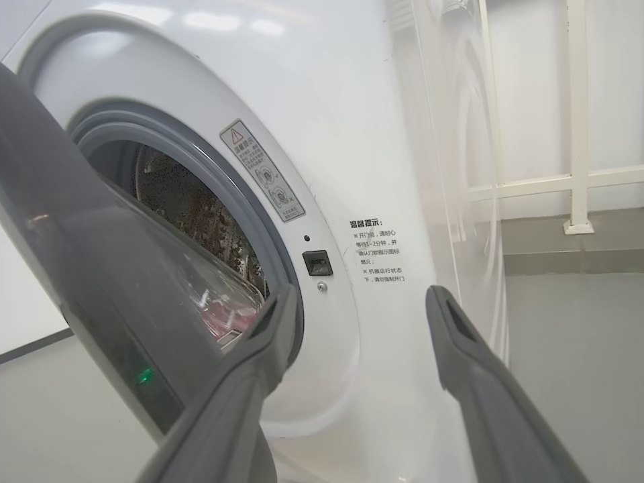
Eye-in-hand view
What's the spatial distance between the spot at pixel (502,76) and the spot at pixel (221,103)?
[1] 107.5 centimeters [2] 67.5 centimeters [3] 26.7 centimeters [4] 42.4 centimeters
1
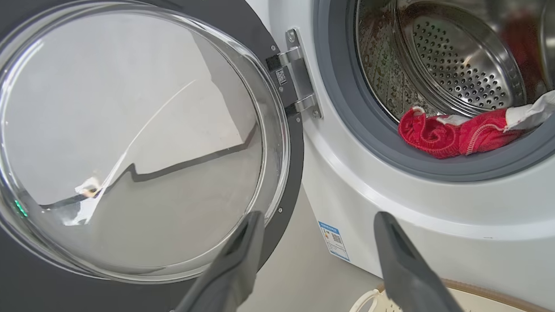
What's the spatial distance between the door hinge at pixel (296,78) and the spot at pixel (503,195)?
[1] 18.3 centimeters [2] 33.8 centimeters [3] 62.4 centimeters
2
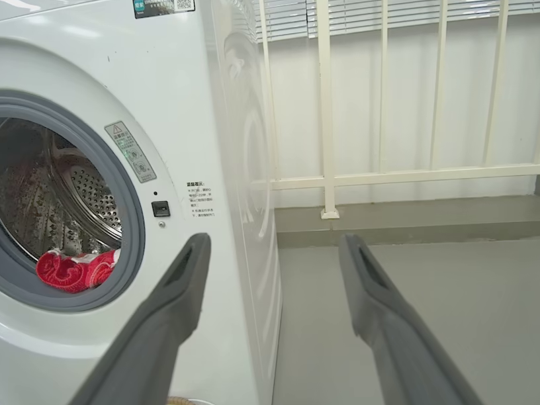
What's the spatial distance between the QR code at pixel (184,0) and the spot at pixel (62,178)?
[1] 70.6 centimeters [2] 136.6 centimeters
1
